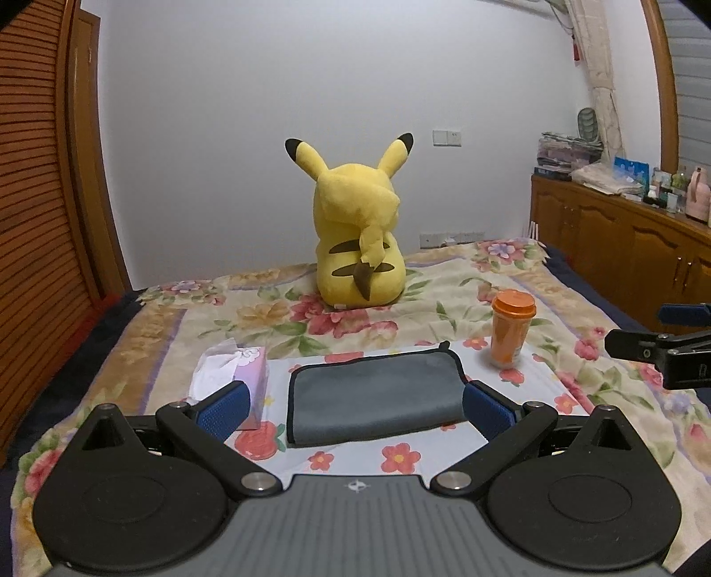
point (372, 337) camera depth: 0.73 m
point (447, 318) depth from viewpoint: 0.78 m
point (562, 178) depth: 1.51 m
Distance (point (562, 178), point (287, 67)): 1.61 m
camera range to point (221, 122): 1.42 m
depth of point (402, 41): 1.34 m
measured depth of point (260, 59): 1.29 m
